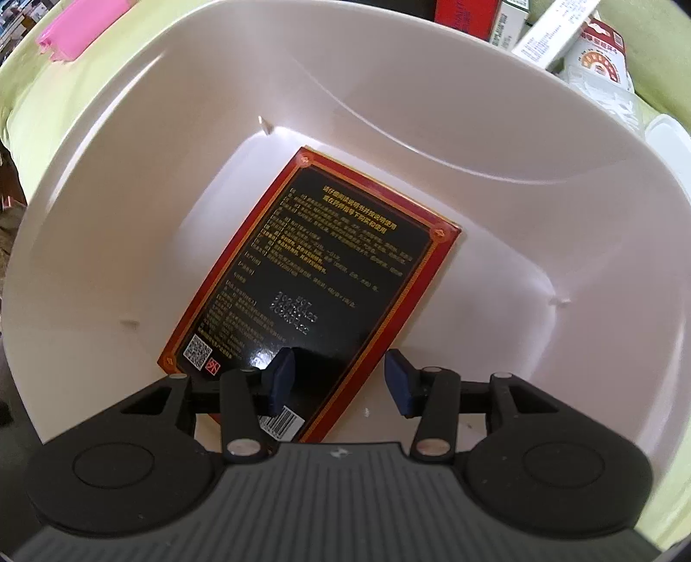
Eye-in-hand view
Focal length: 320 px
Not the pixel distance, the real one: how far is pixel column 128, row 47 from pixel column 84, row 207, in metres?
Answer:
Straight line: 0.484 m.
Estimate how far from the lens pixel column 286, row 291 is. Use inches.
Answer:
Somewhere near 7.5 in.
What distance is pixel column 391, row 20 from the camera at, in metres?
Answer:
0.098 m from the camera.
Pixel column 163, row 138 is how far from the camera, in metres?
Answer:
The depth is 0.171 m.
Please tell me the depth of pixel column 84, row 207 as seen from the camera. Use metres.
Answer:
Roughly 0.146 m.
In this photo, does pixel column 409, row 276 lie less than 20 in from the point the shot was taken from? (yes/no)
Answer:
yes
